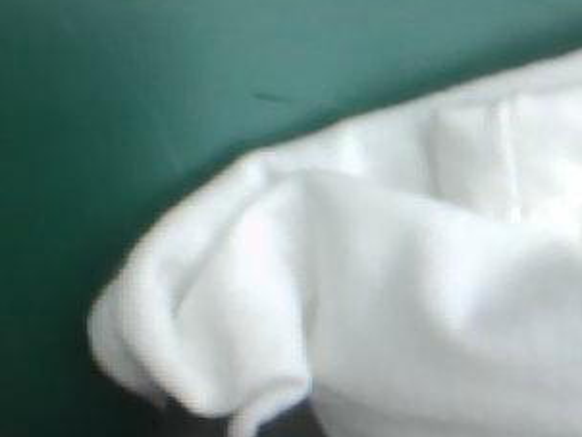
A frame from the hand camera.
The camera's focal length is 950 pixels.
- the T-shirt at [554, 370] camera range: 11.3 centimeters
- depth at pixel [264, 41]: 11.7 centimeters
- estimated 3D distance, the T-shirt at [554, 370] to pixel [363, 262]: 2.5 centimeters
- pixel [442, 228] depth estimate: 11.3 centimeters
